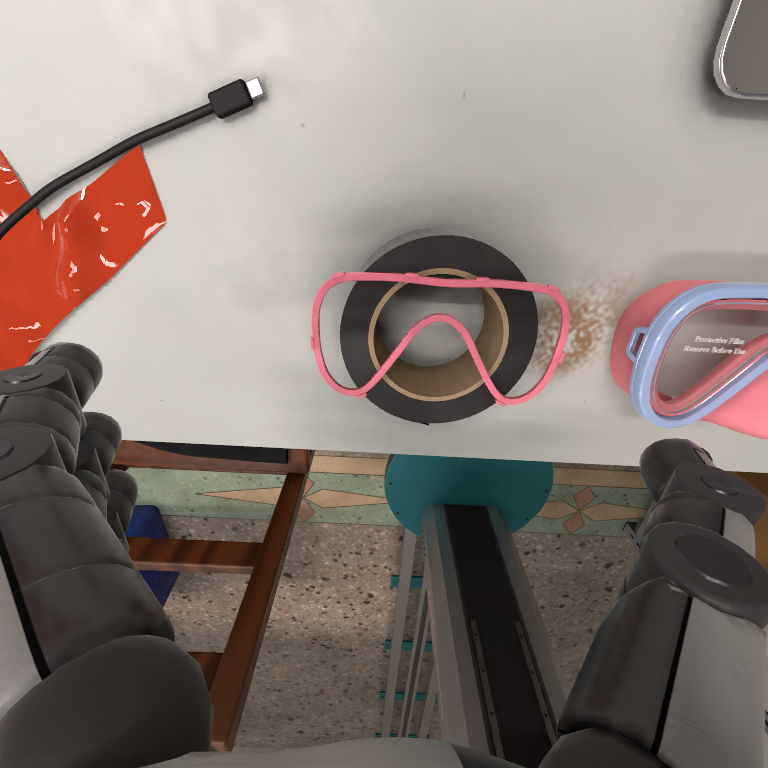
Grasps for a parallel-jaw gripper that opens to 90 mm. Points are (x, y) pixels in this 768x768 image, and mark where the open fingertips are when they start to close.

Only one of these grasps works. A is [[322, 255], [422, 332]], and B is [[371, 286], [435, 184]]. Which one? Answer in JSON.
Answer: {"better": "A", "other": "finger_hits_object"}

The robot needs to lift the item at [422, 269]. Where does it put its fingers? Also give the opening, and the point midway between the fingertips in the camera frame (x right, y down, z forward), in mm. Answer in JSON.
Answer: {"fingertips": [[445, 340], [517, 253]], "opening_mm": 67, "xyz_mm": [60, -53, 236]}

